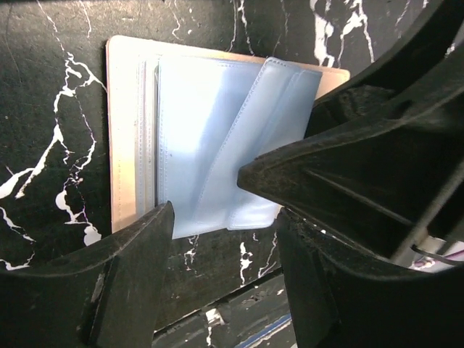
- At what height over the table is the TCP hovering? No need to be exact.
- To bring its tips level with the table, the hand must descend 3 centimetres.
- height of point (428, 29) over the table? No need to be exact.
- Relative to the table, the height of point (428, 29) is 7 centimetres.
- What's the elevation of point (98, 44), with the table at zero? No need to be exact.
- Point (98, 44) is 0 centimetres above the table.
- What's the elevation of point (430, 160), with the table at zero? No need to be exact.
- Measured up from the table, point (430, 160) is at 10 centimetres.
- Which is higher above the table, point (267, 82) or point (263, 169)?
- Of point (267, 82) and point (263, 169), point (263, 169) is higher.
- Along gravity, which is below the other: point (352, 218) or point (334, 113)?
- The one that's lower is point (334, 113).
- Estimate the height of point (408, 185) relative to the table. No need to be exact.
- Relative to the table, the height of point (408, 185) is 9 centimetres.
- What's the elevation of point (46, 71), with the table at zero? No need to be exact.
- Point (46, 71) is 0 centimetres above the table.
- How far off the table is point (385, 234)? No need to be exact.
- Measured up from the table, point (385, 234) is at 9 centimetres.
